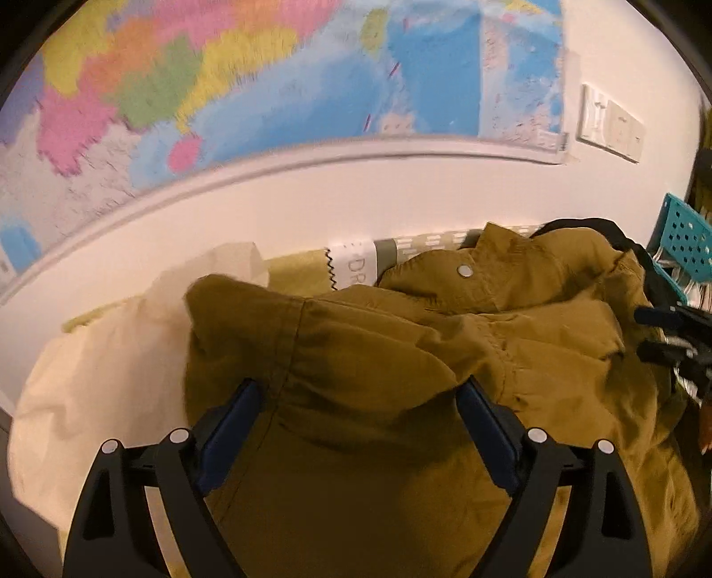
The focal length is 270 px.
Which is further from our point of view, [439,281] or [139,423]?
[439,281]

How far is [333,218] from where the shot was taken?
26.1 cm

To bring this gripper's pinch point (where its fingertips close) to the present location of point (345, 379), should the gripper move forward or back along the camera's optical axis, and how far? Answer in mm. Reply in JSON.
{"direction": "back", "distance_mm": 31}

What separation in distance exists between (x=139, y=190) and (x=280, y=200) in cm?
14.4

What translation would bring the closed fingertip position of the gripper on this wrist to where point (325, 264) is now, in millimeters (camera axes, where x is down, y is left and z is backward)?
(-78, 33, -151)

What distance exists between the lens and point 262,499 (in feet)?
0.265

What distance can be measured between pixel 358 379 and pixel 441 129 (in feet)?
0.784

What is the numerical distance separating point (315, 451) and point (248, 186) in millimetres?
219

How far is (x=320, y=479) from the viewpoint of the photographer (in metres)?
0.087

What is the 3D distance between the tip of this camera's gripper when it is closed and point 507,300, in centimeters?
15.4

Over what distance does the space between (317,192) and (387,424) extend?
212mm

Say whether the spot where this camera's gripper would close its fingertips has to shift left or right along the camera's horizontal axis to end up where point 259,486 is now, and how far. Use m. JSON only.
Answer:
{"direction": "left", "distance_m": 0.037}

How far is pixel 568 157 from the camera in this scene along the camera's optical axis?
0.801 feet

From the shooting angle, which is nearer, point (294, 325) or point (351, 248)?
point (294, 325)

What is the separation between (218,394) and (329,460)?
52 mm

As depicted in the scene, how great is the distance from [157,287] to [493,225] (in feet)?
1.100

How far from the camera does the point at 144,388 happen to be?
12.8 centimetres

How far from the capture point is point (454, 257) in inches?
9.16

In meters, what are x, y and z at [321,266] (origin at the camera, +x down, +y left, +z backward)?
(-0.040, 0.036, -0.282)

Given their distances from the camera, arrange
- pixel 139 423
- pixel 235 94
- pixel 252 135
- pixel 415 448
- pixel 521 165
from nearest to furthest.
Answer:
pixel 415 448 → pixel 139 423 → pixel 235 94 → pixel 252 135 → pixel 521 165

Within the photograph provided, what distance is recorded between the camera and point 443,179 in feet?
0.828

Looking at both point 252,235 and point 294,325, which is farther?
point 252,235

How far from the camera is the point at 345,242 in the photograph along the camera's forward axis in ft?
0.927

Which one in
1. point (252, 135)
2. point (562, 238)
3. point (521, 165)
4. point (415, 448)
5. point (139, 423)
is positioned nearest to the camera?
point (415, 448)

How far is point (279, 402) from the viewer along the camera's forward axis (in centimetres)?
10.2

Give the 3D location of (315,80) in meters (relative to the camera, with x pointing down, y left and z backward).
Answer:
(-0.181, 0.033, -0.163)

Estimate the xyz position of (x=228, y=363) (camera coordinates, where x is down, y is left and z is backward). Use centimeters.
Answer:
(2.4, 5.3, -10.1)
